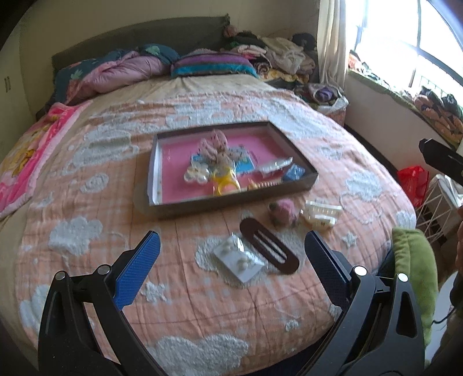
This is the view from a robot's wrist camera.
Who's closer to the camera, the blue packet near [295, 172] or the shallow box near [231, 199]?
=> shallow box
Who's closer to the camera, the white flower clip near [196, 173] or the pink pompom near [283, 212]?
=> pink pompom
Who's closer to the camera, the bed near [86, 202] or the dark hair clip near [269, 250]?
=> dark hair clip
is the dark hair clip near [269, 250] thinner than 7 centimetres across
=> Yes
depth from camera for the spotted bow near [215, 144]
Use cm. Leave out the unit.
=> 36.7
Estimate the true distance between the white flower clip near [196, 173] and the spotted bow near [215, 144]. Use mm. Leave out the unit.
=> 90
